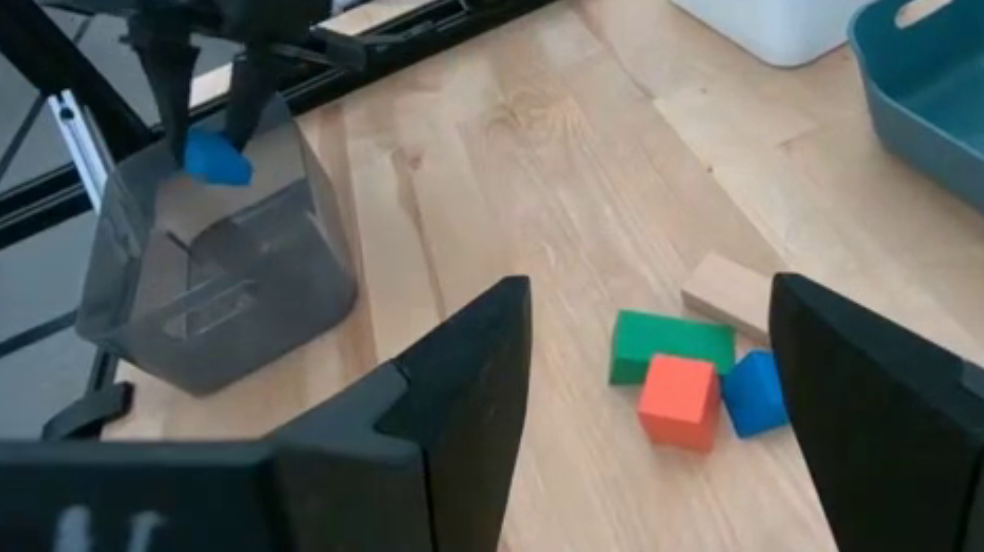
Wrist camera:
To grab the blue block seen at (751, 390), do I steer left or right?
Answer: For the blue block seen at (751, 390), it's right.
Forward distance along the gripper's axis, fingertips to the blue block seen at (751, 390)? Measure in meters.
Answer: Around 0.160 m forward.
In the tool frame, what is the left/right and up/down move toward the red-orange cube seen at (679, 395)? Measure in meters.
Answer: The gripper should go 0.032 m right and 0.138 m down.
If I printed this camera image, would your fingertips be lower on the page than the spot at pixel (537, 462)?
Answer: No.
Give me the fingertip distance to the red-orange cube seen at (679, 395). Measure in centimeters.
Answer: Estimated at 21.0 cm.
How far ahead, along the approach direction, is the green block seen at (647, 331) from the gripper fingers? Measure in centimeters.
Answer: 20.0 cm along the approach axis.
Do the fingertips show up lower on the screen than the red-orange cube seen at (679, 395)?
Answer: No.
